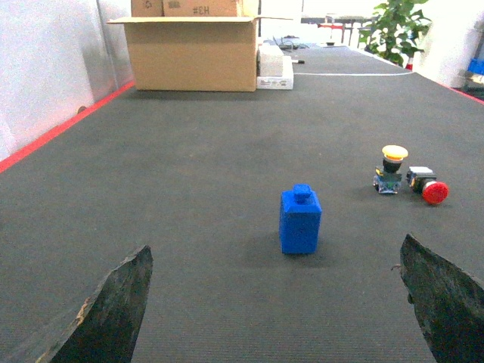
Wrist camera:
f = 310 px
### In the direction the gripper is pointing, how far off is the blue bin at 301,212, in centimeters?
22.9 cm.

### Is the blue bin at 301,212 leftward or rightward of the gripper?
Right.

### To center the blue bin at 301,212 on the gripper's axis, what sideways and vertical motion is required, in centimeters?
Right 5.7 cm and down 14.4 cm.

